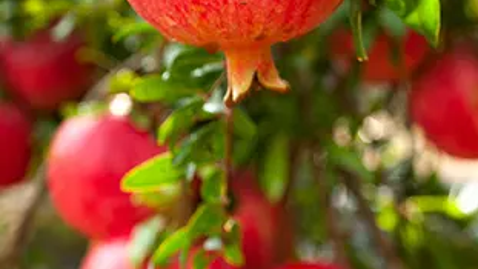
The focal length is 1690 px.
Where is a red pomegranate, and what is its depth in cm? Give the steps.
Location: (97, 172)
Edge pixels: (92, 237), (100, 116)
Span in pixels = sqrt((100 - 92)^2 + (237 - 116)^2) = 121 px
Physical span: about 7.8 cm
Distance = focal length * physical span / span in pixels = 1690 * 7.8 / 121 = 108.9 cm
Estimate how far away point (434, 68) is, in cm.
119.5
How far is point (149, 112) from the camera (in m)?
1.13
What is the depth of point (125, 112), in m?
1.12
